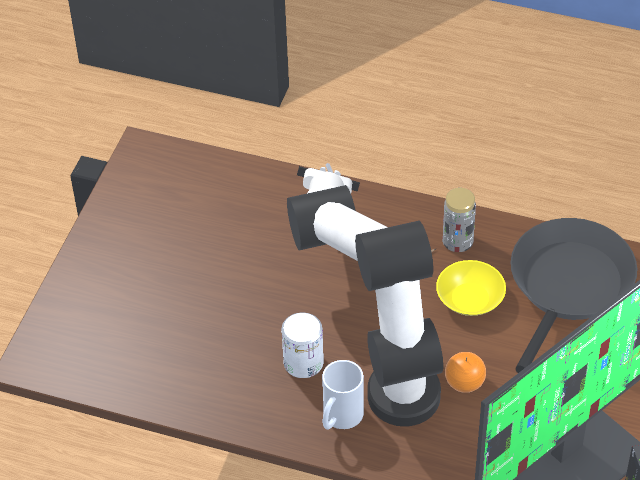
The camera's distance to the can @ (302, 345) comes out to 3.19 m.
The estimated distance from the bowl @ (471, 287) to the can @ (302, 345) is 0.39 m.
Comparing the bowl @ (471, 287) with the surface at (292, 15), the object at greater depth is the surface at (292, 15).
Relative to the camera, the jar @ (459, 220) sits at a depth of 3.38 m.
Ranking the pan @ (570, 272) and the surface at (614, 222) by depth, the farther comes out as the surface at (614, 222).
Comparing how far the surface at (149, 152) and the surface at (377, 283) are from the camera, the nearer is the surface at (377, 283).
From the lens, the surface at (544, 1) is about 5.10 m away.
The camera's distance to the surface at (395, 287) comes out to 3.02 m.
